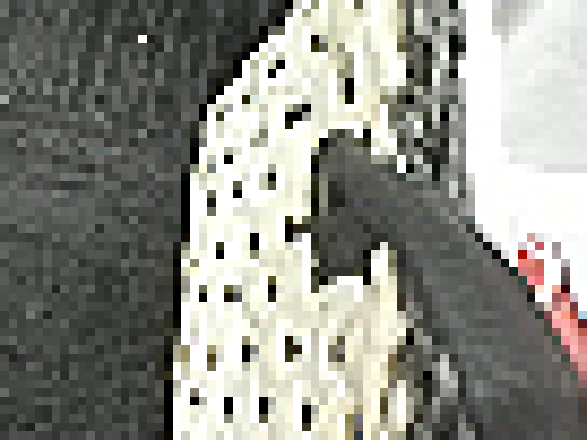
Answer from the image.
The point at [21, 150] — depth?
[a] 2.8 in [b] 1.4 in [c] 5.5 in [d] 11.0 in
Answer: d
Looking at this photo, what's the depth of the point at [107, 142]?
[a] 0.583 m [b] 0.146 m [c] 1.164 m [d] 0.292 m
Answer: d
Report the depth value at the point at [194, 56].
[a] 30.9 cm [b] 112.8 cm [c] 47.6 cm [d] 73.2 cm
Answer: a
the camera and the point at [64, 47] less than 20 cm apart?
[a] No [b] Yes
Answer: a
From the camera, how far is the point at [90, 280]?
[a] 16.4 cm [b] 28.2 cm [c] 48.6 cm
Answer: b
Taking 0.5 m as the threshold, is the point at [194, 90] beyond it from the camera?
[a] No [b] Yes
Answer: a
